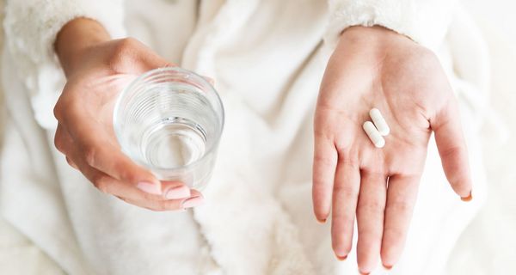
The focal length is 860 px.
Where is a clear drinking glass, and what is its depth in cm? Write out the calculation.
Location: (170, 125)
Endpoints: (143, 74), (205, 186)
Size in pixels = √((205 − 143)² + (186 − 74)²) = 128 px
Real size ≈ 8.6 cm
Distance = focal length × real size / size in pixels = 860 × 8.6 / 128 = 57.8 cm
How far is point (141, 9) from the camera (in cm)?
71.3
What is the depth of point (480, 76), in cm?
79.0
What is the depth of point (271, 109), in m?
0.720
